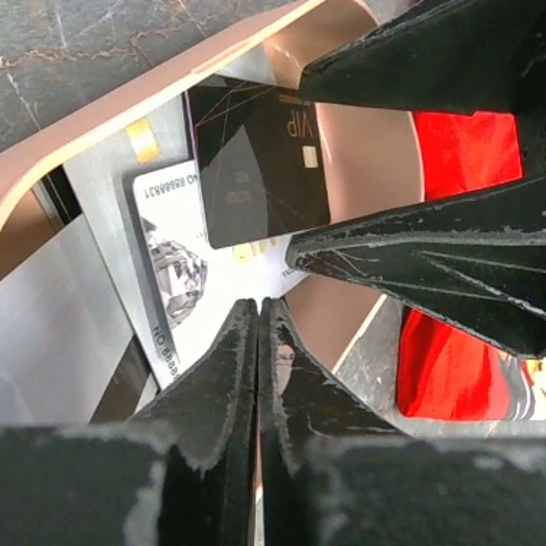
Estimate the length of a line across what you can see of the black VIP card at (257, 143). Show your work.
Actual size ~ 5.3 cm
Edges: (248, 83), (271, 236)
Size in pixels = sqrt((271 - 248)**2 + (236 - 83)**2) = 155 px
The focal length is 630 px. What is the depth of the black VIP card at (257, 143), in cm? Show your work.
Depth = focal length * actual size / size in pixels = 630 * 5.3 / 155 = 21.5 cm
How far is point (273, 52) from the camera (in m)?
0.232
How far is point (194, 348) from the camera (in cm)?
18.4
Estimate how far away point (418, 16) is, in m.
0.184
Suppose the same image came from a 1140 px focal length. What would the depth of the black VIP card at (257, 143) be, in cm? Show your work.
Depth = focal length * actual size / size in pixels = 1140 * 5.3 / 155 = 39.0 cm
